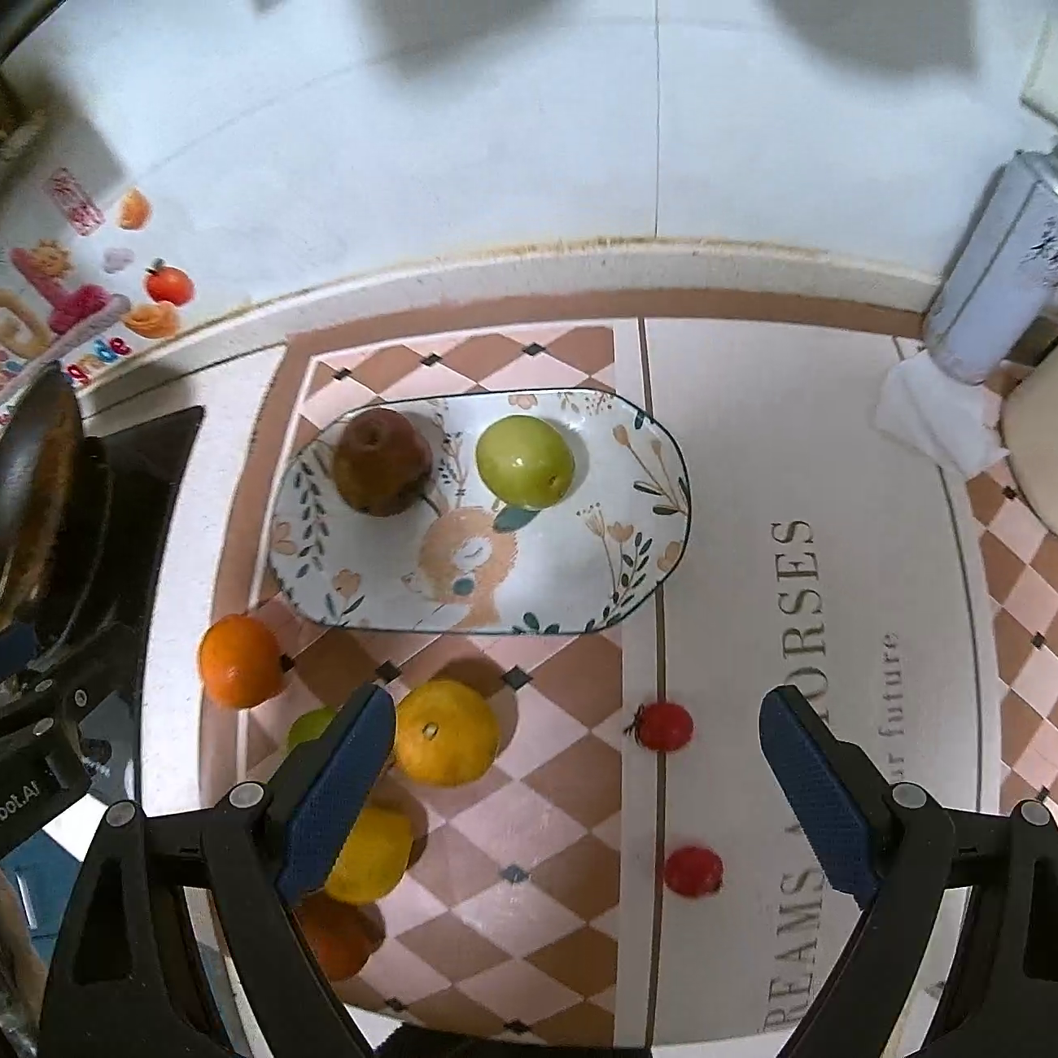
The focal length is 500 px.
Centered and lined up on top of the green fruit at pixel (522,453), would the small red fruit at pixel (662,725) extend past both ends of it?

no

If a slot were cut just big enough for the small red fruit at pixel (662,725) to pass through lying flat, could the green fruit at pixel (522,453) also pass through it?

no

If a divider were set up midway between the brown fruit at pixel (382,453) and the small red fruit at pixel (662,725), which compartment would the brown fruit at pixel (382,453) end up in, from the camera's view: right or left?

left

